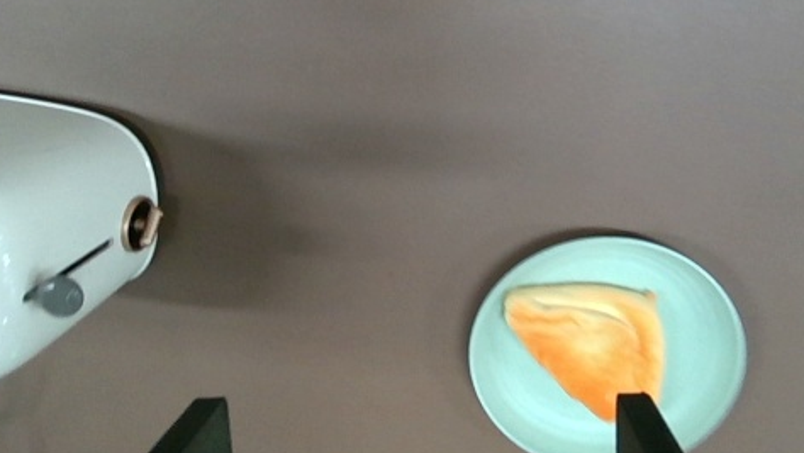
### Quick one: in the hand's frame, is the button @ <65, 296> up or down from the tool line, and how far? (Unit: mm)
43 down

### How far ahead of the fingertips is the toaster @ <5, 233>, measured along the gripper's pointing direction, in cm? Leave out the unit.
18.2

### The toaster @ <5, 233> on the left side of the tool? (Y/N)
Y.

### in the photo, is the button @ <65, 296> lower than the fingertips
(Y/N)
N.

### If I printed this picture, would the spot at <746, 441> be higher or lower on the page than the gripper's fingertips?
Lower.

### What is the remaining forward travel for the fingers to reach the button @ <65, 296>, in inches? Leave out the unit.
7.5

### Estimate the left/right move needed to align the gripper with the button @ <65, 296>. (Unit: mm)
211 to the left

